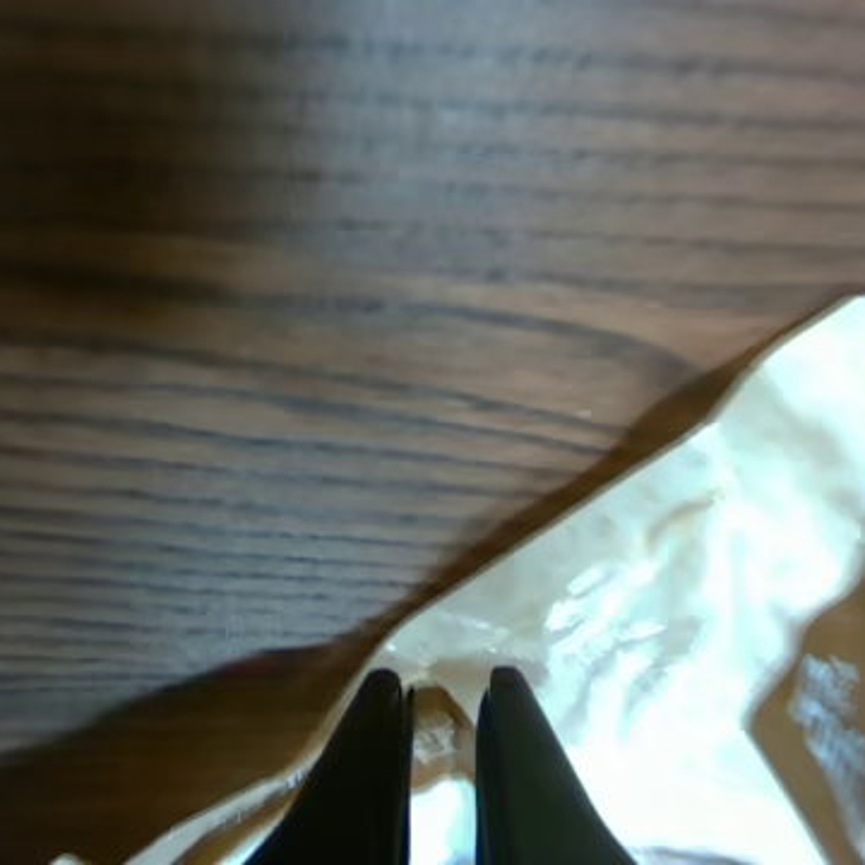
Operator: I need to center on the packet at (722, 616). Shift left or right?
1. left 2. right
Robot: 2. right
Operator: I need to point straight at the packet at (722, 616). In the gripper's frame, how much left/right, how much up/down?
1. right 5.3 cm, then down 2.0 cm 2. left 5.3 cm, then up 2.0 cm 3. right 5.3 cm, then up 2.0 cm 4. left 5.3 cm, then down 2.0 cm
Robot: 1. right 5.3 cm, then down 2.0 cm
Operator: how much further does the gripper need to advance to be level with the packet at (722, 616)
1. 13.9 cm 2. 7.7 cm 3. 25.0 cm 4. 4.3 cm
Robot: 4. 4.3 cm
